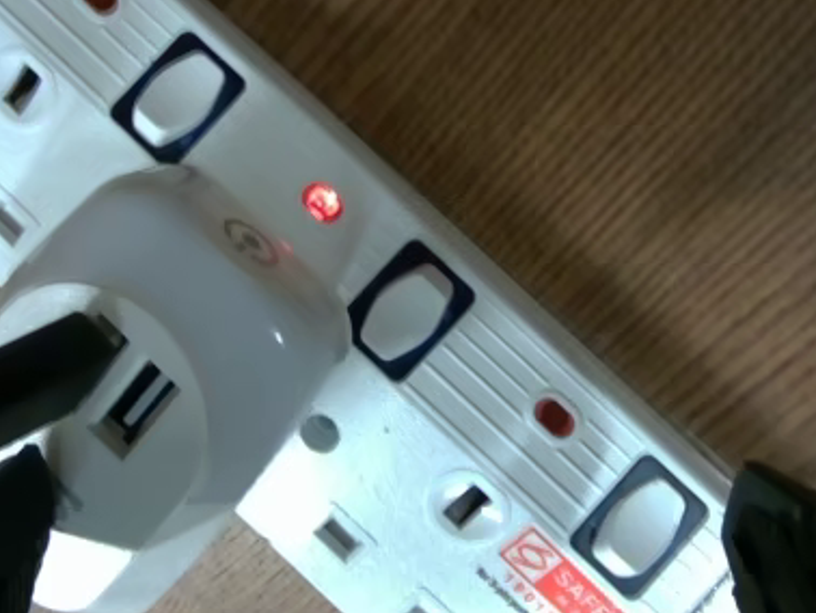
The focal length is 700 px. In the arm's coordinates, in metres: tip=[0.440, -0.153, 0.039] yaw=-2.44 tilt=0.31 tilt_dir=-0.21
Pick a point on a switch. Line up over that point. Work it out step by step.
Switch: pixel (404, 314)
Spot straight below the gripper: (419, 412)
Gap right in the image ≈ -0.003 m
Gap up in the image ≈ 0.017 m
Image right, in the arm's axes = (cos(yaw), sin(yaw)) = (cos(-2.44), sin(-2.44)) = (-0.764, -0.645)
Image up, in the arm's axes = (-sin(yaw), cos(yaw)) = (0.645, -0.764)
Move = gap right × image right + gap up × image up = -0.003 × (-0.764, -0.645) + 0.017 × (0.645, -0.764) = (0.013, -0.011) m
Goal = tip + move = (0.440, -0.153) + (0.013, -0.011) = (0.453, -0.164) m
Distance to move = √(0.013² + (-0.011)²) = 0.017 m
Lined up before moving (within 0.02 m)? 0.017 < 0.02, so yes
